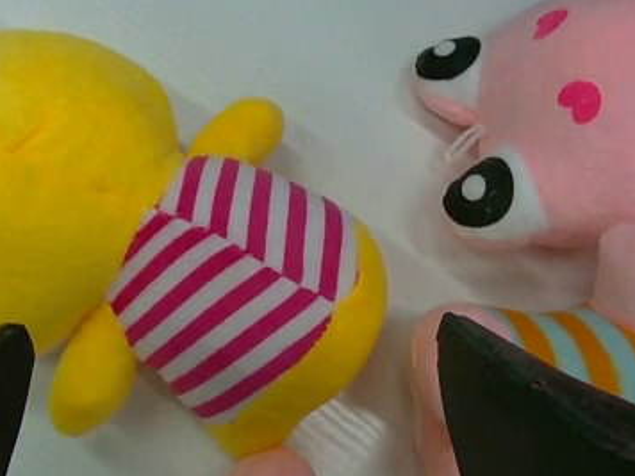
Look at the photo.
[request] To line up with the yellow bear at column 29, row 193, should the gripper slide right or left?
A. right
B. left
[reply] B
[request] Look at the yellow bear: is the striped pig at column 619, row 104 to its left or its right in the photo?
A. right
B. left
[reply] A
[request] In the displayed image, does the yellow bear lie down or up relative to the striped pig?
A. down
B. up
[reply] A
